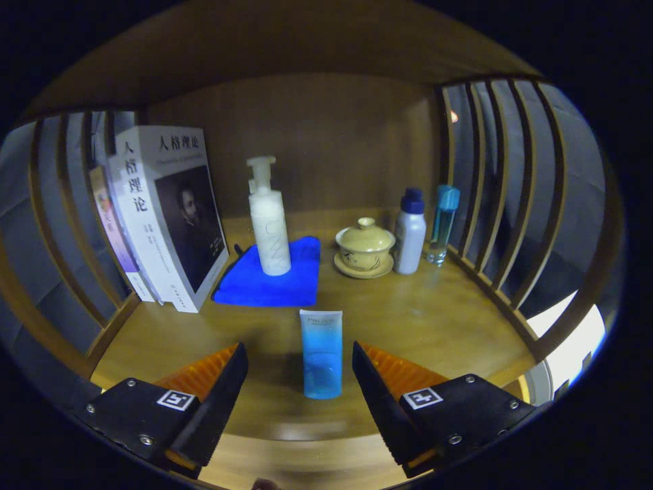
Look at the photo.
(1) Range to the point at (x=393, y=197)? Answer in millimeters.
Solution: 377 millimeters
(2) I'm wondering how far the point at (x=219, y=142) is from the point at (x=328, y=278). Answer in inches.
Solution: 11.7 inches
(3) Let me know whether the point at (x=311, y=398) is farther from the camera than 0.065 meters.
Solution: yes
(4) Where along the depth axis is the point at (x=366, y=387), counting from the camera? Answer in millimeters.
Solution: 103 millimeters
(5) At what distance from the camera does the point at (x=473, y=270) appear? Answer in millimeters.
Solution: 293 millimeters
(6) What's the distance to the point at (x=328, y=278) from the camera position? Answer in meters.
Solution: 0.319 meters
